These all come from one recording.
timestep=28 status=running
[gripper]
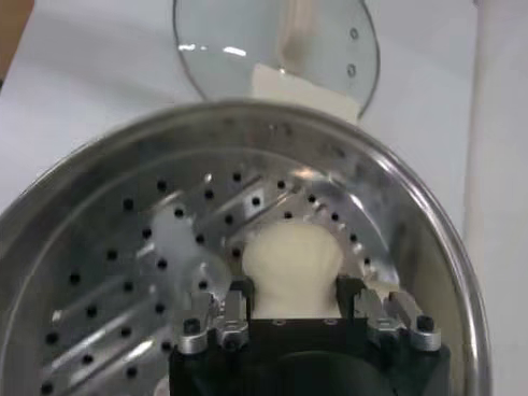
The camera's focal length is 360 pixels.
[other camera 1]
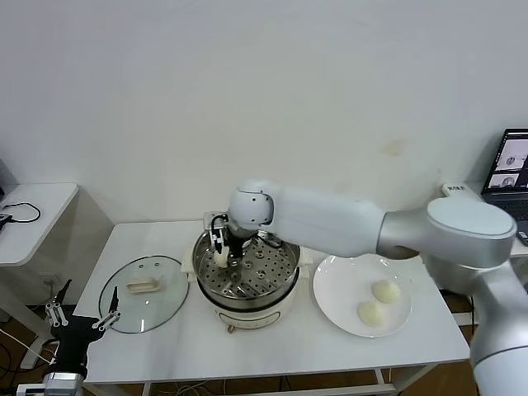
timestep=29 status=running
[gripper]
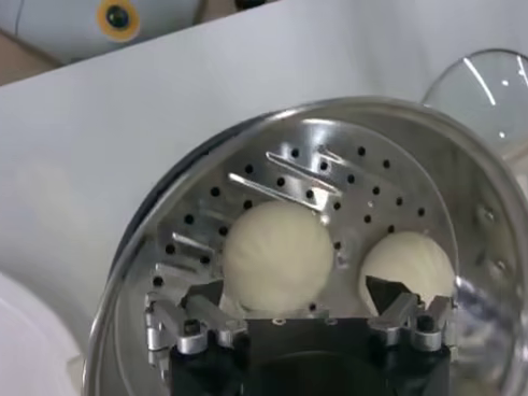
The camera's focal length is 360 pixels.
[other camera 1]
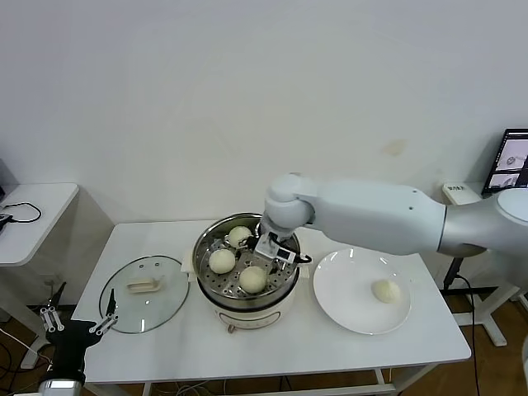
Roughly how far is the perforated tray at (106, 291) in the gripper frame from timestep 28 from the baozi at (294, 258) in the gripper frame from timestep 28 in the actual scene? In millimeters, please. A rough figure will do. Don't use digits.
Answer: one hundred twenty millimetres
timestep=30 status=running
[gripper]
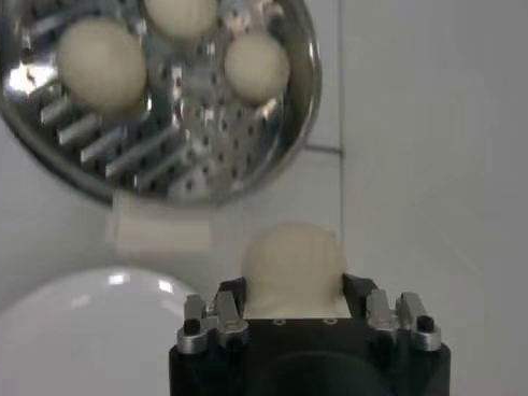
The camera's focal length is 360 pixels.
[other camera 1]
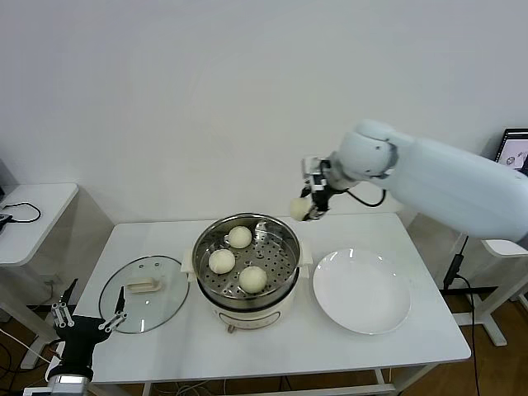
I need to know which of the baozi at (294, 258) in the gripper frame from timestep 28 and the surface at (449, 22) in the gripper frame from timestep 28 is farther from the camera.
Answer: the surface at (449, 22) in the gripper frame from timestep 28
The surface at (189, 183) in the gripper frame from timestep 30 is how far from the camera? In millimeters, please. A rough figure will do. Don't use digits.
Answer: three hundred seventy-one millimetres
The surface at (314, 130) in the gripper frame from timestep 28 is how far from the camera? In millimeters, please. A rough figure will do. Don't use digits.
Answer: two hundred twenty-four millimetres
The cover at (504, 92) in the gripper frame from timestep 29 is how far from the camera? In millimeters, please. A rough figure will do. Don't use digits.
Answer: four hundred eighty-two millimetres
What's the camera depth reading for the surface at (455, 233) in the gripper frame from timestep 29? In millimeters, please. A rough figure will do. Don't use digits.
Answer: two hundred ninety-three millimetres
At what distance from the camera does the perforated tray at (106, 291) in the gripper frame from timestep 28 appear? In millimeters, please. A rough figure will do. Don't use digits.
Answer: two hundred twenty-five millimetres
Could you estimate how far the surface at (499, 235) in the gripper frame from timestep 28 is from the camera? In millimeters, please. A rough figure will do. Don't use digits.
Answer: four hundred fifty-nine millimetres
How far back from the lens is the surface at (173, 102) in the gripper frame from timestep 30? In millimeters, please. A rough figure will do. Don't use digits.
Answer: three hundred seventy-four millimetres
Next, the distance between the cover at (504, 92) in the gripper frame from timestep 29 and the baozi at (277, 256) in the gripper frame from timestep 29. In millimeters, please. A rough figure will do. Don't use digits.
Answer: four hundred sixty-three millimetres
